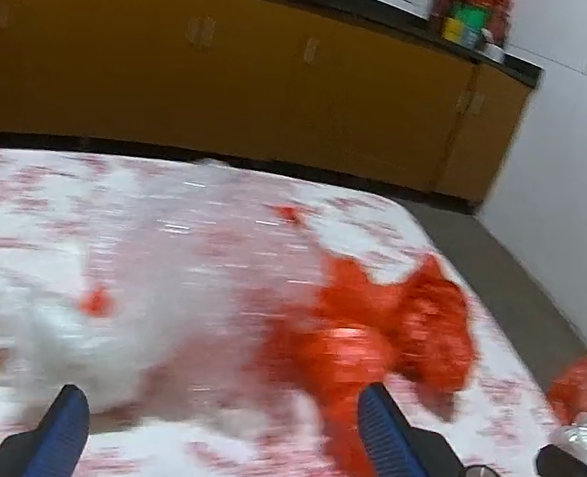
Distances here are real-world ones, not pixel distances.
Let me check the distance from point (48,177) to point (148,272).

About 9.7 inches

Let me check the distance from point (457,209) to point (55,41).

About 78.7 inches

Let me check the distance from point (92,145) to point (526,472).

About 67.8 inches

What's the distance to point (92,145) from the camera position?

About 62.0 inches

